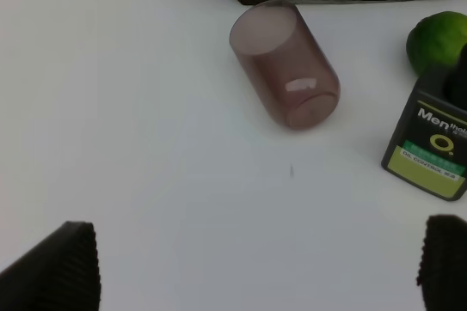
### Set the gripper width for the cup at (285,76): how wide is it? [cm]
~6.1 cm.

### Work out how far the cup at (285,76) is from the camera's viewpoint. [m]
~0.405 m.

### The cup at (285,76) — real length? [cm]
~11.3 cm.

